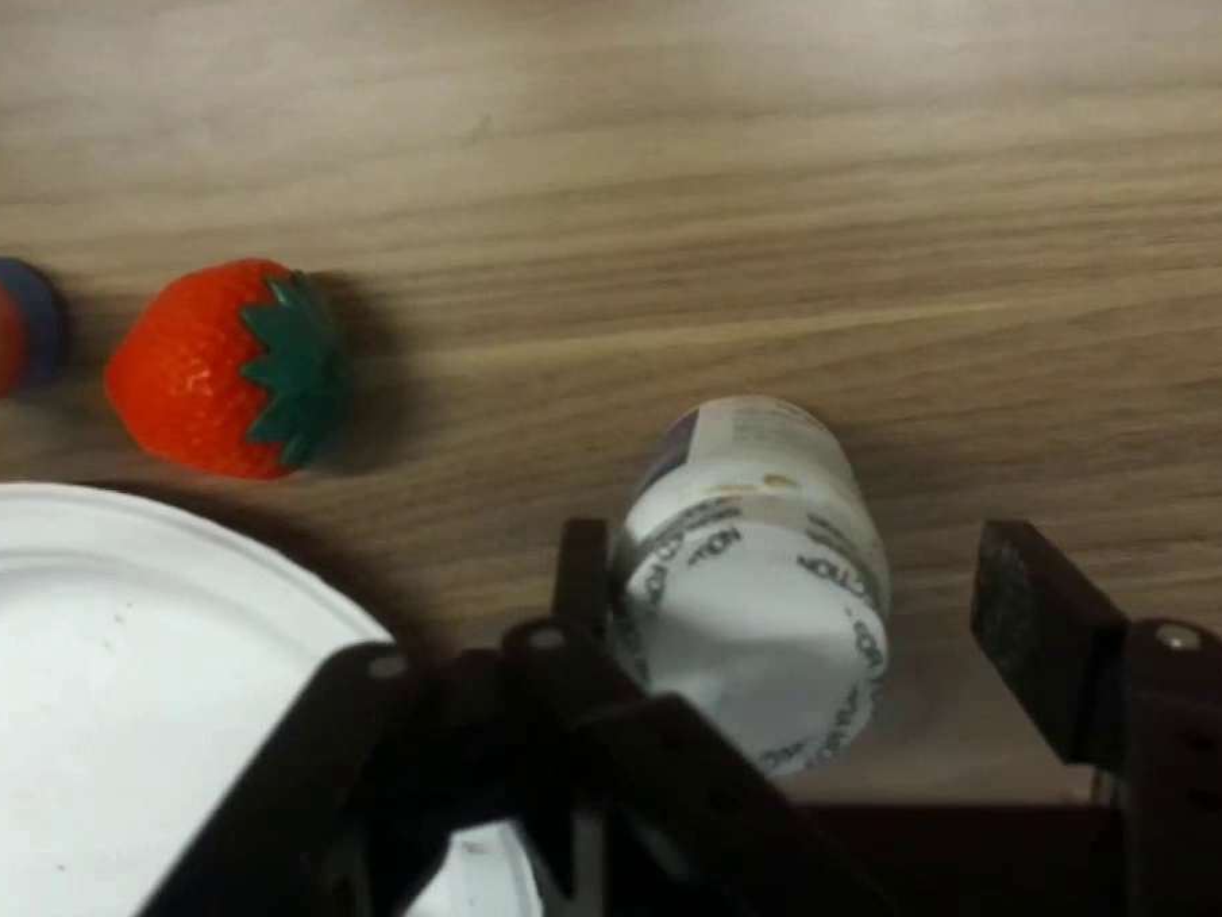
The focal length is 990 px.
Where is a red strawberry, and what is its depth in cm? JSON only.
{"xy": [201, 376], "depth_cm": 18.7}
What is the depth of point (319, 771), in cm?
9.6
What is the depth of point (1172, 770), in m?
0.091
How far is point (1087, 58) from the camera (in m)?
0.194
